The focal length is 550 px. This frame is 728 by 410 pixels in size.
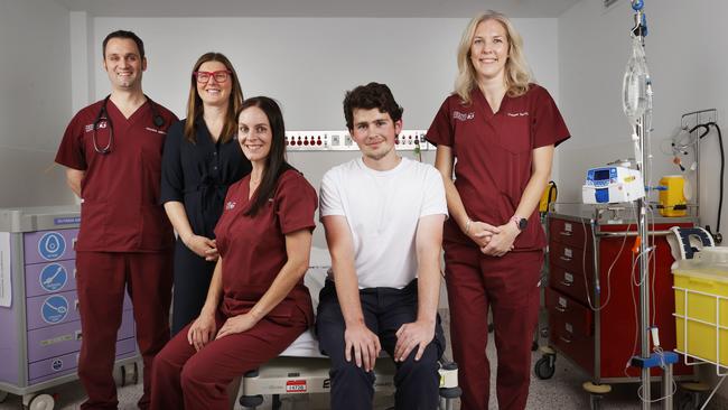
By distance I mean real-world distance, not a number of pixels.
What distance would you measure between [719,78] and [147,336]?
251cm

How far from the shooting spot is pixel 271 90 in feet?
12.7

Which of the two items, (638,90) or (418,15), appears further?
(418,15)

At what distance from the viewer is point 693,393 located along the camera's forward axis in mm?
2246

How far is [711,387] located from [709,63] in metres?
1.36

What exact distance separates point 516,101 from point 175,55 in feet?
9.22

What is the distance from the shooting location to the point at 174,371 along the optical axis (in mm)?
1558

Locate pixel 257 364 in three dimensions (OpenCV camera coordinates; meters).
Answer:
(-0.28, 0.43, 1.48)

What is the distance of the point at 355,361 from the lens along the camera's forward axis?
4.53 feet

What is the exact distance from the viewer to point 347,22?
390 centimetres

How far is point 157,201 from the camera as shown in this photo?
6.64 feet

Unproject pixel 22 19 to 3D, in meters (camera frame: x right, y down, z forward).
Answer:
(-1.90, -1.03, 3.08)

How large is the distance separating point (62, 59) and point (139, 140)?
2.06 m

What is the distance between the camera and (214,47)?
3.86m

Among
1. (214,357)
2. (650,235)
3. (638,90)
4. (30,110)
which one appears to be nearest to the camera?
(214,357)

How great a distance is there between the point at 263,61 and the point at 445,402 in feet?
9.75

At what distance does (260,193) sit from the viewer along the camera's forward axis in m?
1.58

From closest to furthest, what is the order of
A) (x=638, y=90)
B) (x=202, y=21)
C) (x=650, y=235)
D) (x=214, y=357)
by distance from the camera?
(x=214, y=357), (x=638, y=90), (x=650, y=235), (x=202, y=21)

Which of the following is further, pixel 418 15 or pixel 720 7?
pixel 418 15

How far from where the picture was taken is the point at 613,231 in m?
2.26

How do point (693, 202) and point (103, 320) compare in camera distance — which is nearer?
point (103, 320)

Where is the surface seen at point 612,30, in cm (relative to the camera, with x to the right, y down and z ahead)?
(143, -100, 319)

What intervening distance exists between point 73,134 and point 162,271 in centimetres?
60
